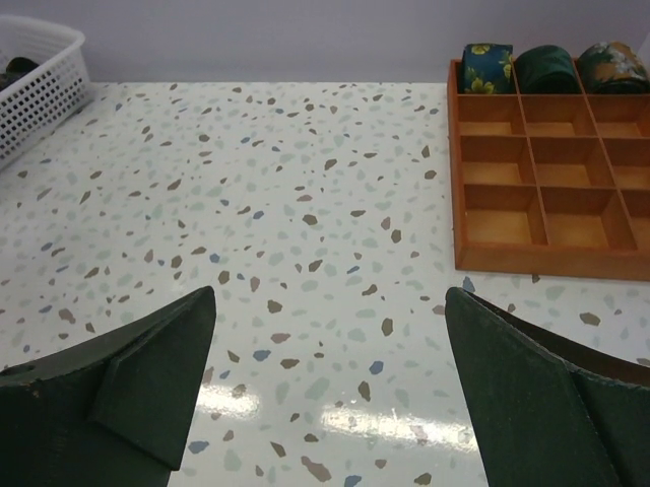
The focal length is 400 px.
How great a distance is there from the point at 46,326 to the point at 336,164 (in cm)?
41.8

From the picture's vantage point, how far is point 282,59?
2.306 ft

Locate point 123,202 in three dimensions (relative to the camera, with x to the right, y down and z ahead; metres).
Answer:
(-0.302, -0.068, 0.571)

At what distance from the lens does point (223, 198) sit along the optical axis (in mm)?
555

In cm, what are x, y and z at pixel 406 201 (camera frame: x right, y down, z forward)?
(9.6, -6.3, 52.0)

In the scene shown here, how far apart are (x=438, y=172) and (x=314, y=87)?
11.10 inches

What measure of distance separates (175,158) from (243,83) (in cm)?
20.1

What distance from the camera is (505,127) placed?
1.876 ft

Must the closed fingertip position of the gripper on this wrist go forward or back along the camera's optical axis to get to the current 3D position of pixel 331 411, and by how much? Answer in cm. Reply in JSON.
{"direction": "forward", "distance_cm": 23.4}

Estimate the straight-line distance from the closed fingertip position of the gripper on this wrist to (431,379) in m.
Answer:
0.28

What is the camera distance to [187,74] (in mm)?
764

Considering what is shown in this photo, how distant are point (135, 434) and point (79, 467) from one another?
0.02 metres

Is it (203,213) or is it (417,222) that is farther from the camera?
(203,213)

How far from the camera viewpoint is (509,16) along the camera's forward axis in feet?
1.92

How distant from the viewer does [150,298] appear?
475 millimetres

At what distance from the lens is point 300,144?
60.2cm

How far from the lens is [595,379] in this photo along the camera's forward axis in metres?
0.07

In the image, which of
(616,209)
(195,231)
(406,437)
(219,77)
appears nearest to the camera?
(406,437)

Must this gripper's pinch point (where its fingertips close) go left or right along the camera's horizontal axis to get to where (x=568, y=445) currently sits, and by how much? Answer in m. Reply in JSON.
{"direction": "right", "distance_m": 0.045}

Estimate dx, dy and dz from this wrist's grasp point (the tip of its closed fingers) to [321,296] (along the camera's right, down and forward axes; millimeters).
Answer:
(-12, 35, 305)

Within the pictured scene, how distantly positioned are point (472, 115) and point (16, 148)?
717 millimetres

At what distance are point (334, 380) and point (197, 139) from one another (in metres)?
0.44

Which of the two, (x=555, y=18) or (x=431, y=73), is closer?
(x=555, y=18)

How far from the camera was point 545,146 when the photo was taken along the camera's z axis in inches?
19.80

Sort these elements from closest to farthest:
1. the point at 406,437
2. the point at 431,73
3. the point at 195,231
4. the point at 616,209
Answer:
the point at 406,437 < the point at 616,209 < the point at 195,231 < the point at 431,73

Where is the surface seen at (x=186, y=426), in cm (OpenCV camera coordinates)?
(-4.5, 5.4, 12.0)

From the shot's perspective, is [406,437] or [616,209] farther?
[616,209]
